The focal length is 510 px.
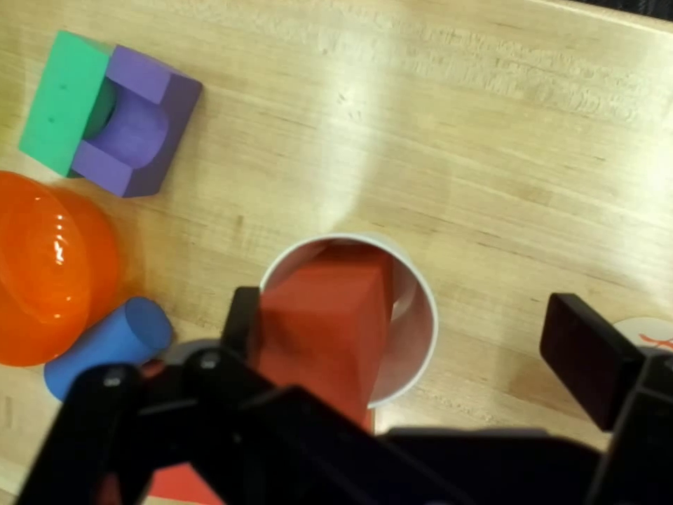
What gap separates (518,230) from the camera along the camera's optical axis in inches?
11.33

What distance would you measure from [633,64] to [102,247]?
30.9 cm

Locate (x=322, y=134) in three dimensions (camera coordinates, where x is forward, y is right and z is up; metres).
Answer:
(0.299, -0.009, 0.069)

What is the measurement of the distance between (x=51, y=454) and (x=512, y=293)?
0.257 meters

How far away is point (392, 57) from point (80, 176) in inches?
7.68

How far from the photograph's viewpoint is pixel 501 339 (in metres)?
0.299

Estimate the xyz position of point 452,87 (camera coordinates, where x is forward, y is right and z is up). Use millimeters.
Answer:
(282, 63, 89)

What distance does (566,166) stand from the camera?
278 millimetres

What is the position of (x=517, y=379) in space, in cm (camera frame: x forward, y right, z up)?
(30.2, 10.4, -7.3)

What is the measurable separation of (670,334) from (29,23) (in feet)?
1.320

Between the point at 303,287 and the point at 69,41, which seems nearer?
the point at 303,287

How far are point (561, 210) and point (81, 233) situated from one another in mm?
265

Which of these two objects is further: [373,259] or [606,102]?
[606,102]

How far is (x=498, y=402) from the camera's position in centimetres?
30.6

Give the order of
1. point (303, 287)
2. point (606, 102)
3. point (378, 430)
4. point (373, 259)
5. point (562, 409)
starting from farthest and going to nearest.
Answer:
point (378, 430) → point (562, 409) → point (606, 102) → point (373, 259) → point (303, 287)

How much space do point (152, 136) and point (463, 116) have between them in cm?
17.7

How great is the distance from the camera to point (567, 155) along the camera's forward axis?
27.7 cm

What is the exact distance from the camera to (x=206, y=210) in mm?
320

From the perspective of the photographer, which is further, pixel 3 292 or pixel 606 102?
pixel 3 292

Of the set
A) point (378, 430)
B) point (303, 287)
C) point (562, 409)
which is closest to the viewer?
point (303, 287)

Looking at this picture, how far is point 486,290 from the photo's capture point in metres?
0.296

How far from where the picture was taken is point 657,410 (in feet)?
0.312

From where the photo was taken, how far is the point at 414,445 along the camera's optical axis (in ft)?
0.298
